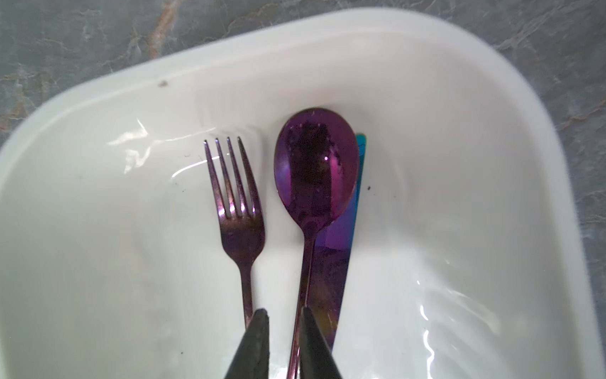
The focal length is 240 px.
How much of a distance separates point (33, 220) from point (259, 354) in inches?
3.19

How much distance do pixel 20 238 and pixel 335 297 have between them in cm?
12.5

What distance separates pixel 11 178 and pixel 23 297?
35 mm

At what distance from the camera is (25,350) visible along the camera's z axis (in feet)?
0.22

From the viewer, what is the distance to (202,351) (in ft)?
0.41

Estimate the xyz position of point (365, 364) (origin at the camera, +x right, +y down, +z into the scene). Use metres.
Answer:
(0.032, 0.086, 0.128)

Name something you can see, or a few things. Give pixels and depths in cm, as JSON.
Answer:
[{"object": "white tub", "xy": [97, 96], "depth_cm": 6.1}, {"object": "knife", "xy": [340, 266], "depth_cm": 12.4}, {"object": "purple spoon", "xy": [317, 171], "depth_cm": 9.9}, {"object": "dark purplish fork", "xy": [240, 229], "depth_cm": 12.1}]

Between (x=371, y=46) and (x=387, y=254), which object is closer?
(x=371, y=46)

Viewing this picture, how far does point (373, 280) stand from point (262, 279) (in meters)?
0.06

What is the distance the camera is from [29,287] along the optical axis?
0.225ft

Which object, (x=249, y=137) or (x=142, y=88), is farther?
(x=249, y=137)

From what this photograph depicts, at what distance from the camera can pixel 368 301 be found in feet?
0.42

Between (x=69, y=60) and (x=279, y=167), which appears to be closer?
(x=279, y=167)

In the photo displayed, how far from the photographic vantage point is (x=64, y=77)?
12.5cm

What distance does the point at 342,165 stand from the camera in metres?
0.10

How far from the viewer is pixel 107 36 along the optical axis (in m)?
0.12

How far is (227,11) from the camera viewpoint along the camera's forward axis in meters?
0.12

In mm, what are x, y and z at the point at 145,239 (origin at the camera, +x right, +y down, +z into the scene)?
(-84, 25, 121)
